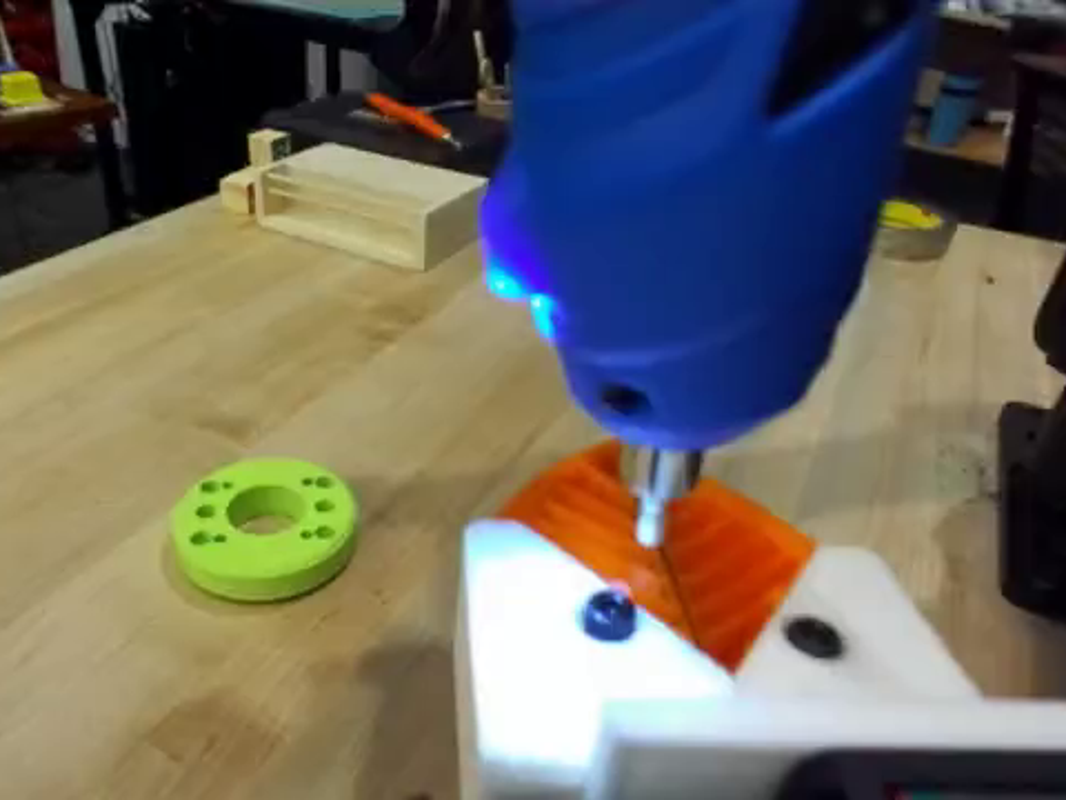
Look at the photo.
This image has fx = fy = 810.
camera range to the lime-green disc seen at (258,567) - 36 cm
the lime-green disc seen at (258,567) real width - 9 cm
